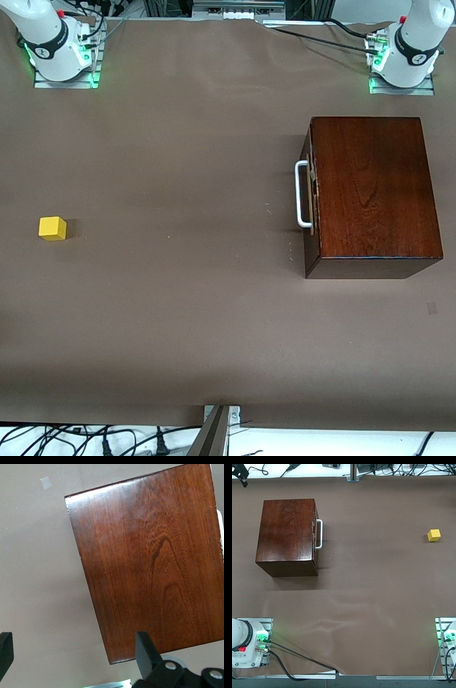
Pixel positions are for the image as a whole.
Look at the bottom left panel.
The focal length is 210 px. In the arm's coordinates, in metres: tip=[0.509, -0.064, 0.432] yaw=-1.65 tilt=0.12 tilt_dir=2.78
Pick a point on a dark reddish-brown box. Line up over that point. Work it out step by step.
Dark reddish-brown box: pixel (156, 559)
Spot straight below the gripper: (86, 568)
Gap right in the image ≈ 0.129 m
Gap up in the image ≈ 0.016 m
Image right, in the arm's axes = (cos(yaw), sin(yaw)) = (cos(-1.65), sin(-1.65)) = (-0.079, -0.997)
Image up, in the arm's axes = (-sin(yaw), cos(yaw)) = (0.997, -0.079)
Move = gap right * image right + gap up * image up = 0.129 * (-0.079, -0.997) + 0.016 * (0.997, -0.079) = (0.006, -0.130) m
New position = tip + move = (0.509, -0.064) + (0.006, -0.130) = (0.515, -0.194) m
Length of the move = sqrt(0.006^2 + (-0.130)^2) = 0.130 m
Lined up to begin with (within 0.02 m)? 0.130 >= 0.02, so no
